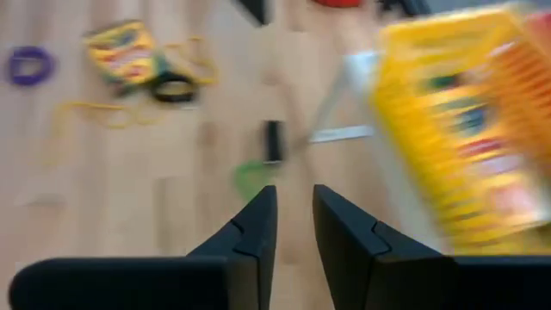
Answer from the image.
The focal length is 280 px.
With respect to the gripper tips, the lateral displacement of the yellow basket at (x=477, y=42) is 0.130 m to the right.
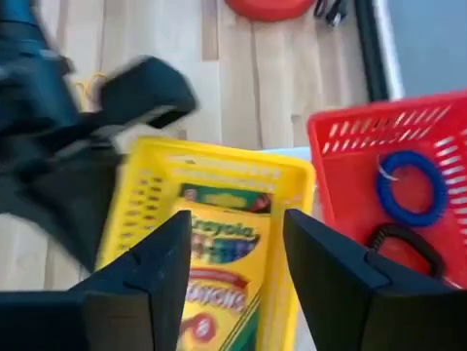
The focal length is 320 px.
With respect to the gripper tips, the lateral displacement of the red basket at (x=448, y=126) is 0.150 m to the right.
